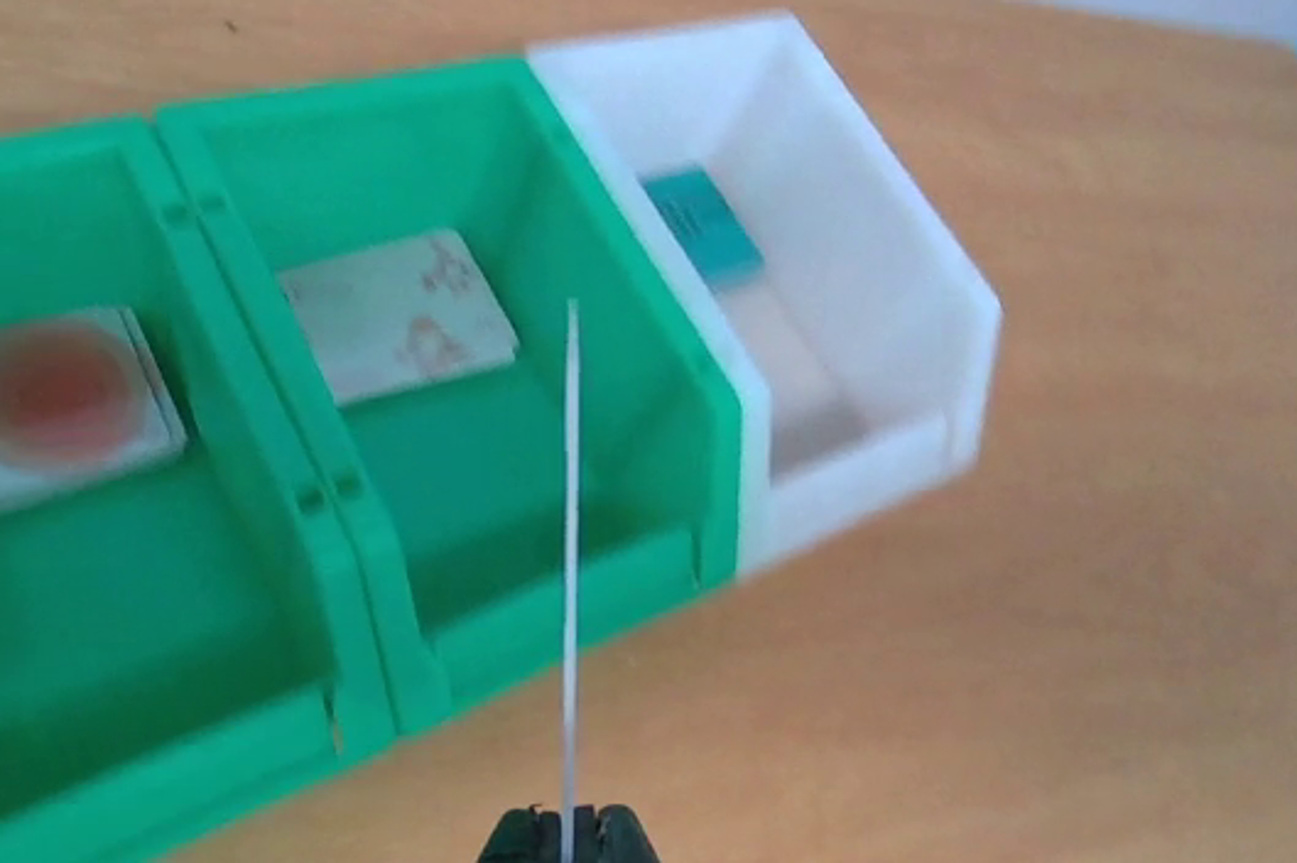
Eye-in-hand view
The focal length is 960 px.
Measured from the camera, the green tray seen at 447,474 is 0.327 meters away.
